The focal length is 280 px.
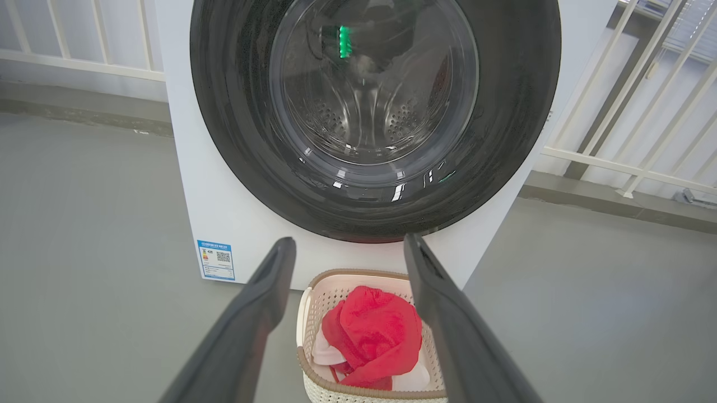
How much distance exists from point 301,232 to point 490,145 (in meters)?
0.347

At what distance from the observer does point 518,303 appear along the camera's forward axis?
68.5cm

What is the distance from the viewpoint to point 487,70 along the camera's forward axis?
34.3 cm

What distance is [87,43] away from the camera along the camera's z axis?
1003 millimetres

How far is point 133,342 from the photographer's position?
0.467 meters

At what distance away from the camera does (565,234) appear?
3.350ft

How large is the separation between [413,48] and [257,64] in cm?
20.6

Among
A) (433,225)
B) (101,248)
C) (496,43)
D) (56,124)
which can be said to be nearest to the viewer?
(496,43)

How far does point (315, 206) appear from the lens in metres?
0.437

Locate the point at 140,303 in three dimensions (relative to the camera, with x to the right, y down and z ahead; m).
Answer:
(-0.431, 0.220, 0.532)

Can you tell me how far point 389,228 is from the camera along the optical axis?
17.77 inches

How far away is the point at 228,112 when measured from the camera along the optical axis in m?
0.369

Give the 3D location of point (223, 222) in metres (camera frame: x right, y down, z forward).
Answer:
(-0.240, 0.051, 0.493)

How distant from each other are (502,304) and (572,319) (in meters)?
0.183

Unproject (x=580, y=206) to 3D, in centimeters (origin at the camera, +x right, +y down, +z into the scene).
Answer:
(106.1, 5.7, 126.5)

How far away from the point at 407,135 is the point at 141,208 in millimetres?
755

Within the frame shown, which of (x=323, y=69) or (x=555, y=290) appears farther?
(x=555, y=290)

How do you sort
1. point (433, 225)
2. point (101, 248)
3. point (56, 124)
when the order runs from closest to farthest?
point (433, 225) → point (101, 248) → point (56, 124)

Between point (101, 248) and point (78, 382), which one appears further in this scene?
point (101, 248)

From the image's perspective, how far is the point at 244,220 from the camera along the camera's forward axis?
0.492m

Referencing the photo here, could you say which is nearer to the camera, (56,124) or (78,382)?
(78,382)

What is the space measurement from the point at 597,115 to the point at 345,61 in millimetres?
1391

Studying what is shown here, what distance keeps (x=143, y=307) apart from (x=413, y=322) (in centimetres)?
52.1
